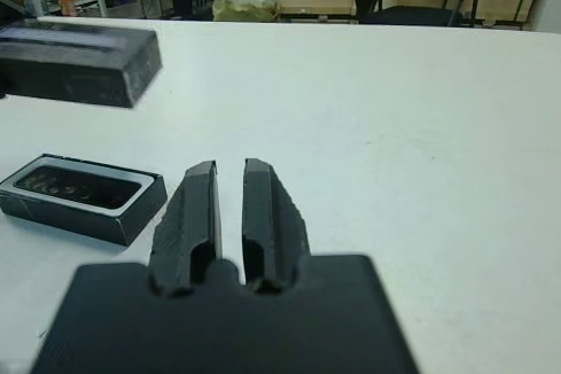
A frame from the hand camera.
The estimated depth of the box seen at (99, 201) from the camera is 20.6 cm.
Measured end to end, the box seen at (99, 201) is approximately 10.5 cm.
